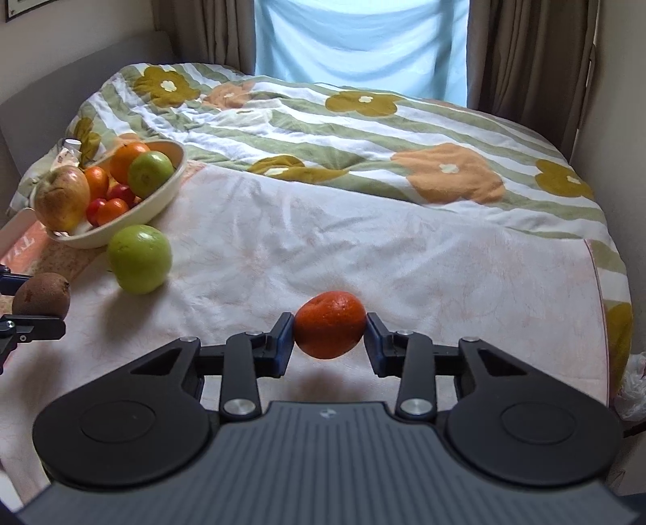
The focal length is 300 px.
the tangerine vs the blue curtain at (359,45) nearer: the tangerine
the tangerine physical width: 1.4 in
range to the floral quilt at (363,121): 34.1 in
